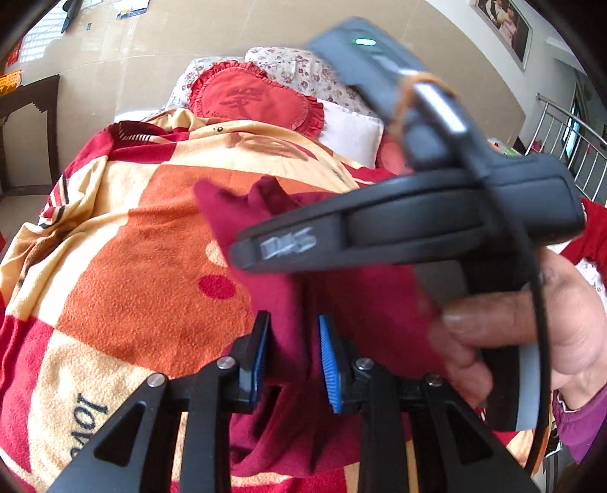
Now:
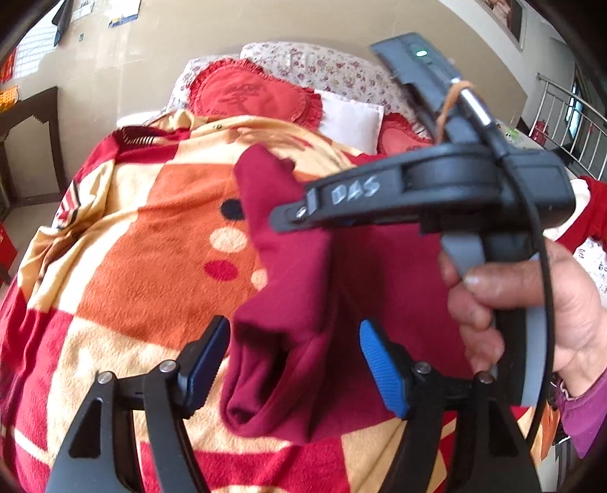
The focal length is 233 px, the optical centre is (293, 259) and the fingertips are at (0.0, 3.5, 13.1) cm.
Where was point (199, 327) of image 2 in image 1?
[192, 351]
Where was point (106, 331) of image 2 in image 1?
[89, 350]
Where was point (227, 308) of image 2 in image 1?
[224, 330]
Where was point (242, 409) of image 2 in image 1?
[238, 448]
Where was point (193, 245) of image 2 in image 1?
[187, 256]
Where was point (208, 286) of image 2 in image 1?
[203, 304]
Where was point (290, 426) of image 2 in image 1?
[289, 461]
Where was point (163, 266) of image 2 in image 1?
[154, 279]
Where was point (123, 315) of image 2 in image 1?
[108, 332]
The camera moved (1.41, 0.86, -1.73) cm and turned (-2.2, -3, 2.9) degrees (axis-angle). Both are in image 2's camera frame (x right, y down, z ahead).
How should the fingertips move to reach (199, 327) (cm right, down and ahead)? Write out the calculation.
In image 1: (192, 351)
Lens distortion: too large to triangulate
Depth by eye ≈ 17.1 cm
Right of the camera ≈ -7.5 cm
Down from the camera ≈ 5.5 cm
From the fingertips = (right, down, depth) − fingertips = (-7.5, 5.5, 17.1) − (0.0, 3.5, 13.1) = (-7.5, 2.0, 4.0) cm
Would the fingertips close on that exact spot? no
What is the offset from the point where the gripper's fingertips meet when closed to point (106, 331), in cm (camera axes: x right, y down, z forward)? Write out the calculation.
In image 1: (89, 350)
Lens distortion: too large to triangulate
Depth by eye ≈ 13.1 cm
Right of the camera ≈ -14.5 cm
Down from the camera ≈ 5.6 cm
From the fingertips = (right, down, depth) − fingertips = (-14.5, 5.6, 13.1) − (0.0, 3.5, 13.1) = (-14.5, 2.1, 0.0) cm
Would the fingertips close on that exact spot? no
